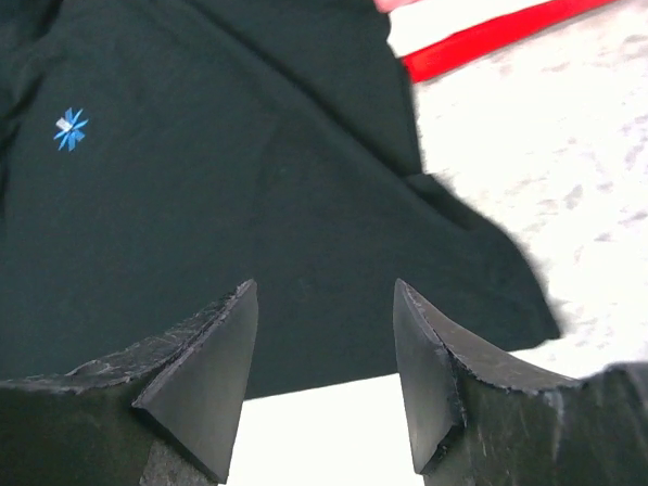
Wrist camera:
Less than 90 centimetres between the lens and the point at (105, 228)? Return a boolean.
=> True
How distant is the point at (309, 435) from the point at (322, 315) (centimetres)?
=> 10.4 centimetres
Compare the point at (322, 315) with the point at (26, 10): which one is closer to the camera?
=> The point at (322, 315)
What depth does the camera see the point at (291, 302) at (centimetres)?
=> 38.4 centimetres
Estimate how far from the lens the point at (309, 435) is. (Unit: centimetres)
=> 36.8 centimetres
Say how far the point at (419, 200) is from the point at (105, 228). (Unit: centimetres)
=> 35.3 centimetres
